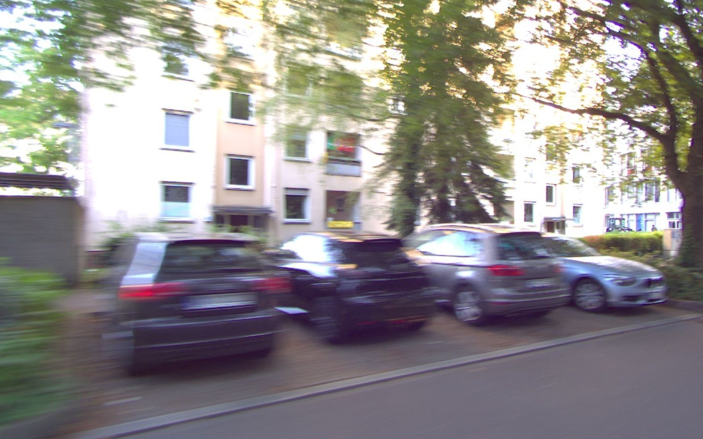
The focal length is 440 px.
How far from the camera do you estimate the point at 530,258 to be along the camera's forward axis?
268 inches

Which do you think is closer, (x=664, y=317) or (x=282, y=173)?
(x=664, y=317)

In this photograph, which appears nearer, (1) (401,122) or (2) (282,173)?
(1) (401,122)

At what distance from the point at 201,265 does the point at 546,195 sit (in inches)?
1233

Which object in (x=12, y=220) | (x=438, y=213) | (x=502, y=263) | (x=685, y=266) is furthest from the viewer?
(x=438, y=213)

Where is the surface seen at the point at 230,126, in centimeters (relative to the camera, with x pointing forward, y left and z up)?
(1914, 524, 387)

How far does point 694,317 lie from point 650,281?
2.82ft

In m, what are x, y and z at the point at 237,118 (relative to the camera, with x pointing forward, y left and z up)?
(19.42, 5.03, 4.27)

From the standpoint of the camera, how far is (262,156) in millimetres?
19788

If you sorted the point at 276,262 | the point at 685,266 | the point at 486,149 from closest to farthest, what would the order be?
the point at 276,262 → the point at 685,266 → the point at 486,149

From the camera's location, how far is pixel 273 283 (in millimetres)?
4771

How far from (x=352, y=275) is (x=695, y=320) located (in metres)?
6.02

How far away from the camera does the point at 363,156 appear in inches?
873

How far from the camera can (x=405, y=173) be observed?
15.1 m

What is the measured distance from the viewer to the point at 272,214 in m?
19.7

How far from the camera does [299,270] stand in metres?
4.74

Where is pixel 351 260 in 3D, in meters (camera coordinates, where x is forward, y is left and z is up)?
(5.76, 0.01, -0.52)

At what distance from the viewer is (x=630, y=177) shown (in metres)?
16.1

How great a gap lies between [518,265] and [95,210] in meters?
15.4

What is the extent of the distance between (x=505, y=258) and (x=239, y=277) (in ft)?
13.4

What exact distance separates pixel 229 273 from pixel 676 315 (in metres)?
7.81

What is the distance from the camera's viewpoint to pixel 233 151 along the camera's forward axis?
63.4 feet

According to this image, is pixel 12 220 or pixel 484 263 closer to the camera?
pixel 484 263
